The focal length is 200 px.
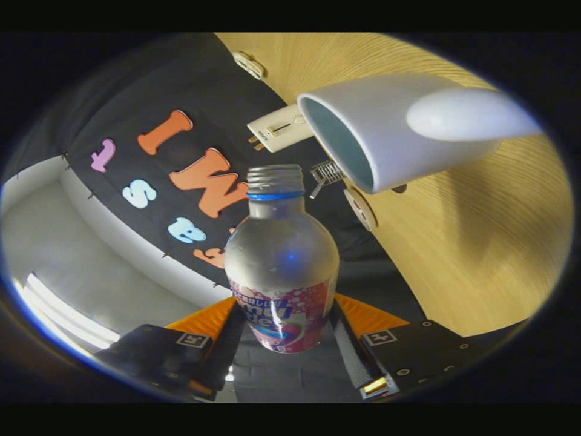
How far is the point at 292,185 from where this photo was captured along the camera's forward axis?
0.310 ft

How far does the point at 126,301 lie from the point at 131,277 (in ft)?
0.98

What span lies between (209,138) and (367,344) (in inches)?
34.95

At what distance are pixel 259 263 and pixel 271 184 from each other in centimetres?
4.3

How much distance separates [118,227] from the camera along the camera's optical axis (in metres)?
1.14

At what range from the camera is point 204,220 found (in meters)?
1.00

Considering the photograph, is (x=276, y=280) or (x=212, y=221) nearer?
(x=276, y=280)

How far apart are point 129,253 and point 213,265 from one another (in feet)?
2.99

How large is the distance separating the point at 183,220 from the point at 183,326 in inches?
41.58

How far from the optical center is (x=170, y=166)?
78.8 centimetres

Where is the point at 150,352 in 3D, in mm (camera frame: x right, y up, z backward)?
(-58, -65, -48)

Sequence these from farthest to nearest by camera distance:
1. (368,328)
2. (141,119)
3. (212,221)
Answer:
(212,221) > (141,119) > (368,328)

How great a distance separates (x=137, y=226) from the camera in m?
1.00

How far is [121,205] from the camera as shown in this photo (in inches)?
34.93

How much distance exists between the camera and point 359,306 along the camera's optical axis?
11.3 cm

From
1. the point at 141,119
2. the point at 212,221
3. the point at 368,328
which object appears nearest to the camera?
the point at 368,328

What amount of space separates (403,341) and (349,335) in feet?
0.10

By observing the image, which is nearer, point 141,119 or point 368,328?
point 368,328

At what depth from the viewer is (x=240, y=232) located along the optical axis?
0.10m

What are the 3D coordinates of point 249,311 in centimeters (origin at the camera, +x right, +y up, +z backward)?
(-2.4, -6.3, -10.3)

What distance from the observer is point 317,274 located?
0.09 m

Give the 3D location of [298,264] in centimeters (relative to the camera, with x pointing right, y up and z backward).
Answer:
(0.4, -2.5, -9.1)

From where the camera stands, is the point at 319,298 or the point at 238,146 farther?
the point at 238,146
